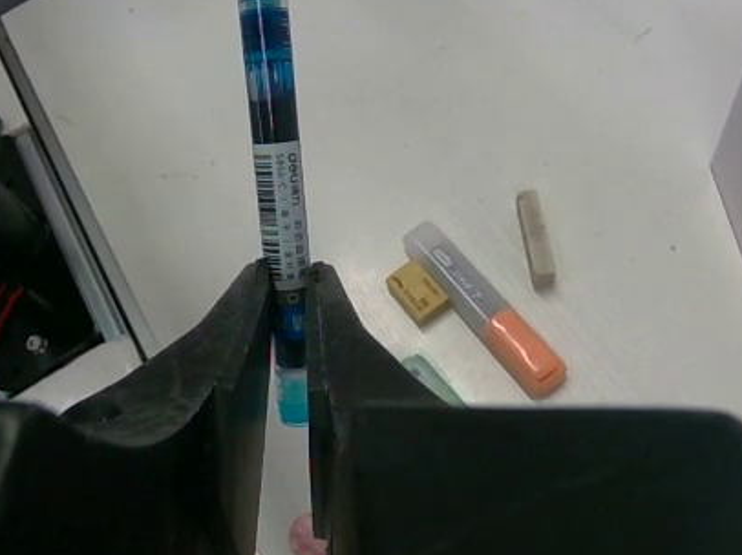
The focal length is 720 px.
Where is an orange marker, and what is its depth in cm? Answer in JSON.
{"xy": [514, 342], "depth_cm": 37.9}
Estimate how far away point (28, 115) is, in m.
0.57
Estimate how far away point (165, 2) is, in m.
0.60
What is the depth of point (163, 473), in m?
0.04
